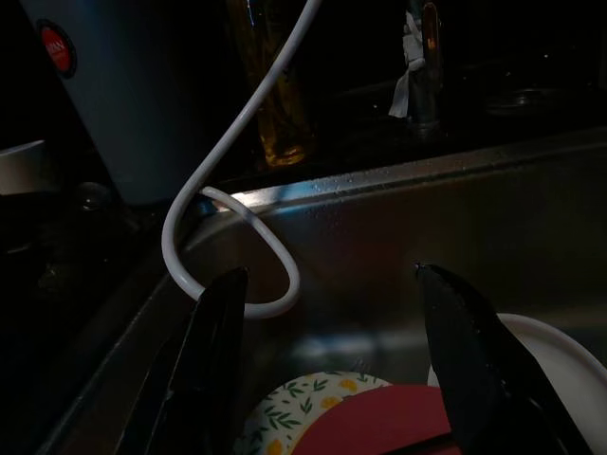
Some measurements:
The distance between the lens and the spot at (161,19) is 35.5 centimeters.
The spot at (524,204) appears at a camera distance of 36.8 centimeters.
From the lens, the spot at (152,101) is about 36.1 centimeters away.
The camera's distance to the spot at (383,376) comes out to 39.6 centimeters.
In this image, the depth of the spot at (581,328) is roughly 37.7 centimeters.
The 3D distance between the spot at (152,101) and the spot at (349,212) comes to 21.7 centimeters.
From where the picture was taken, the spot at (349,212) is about 39.3 centimeters away.
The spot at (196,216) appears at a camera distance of 41.4 centimeters.
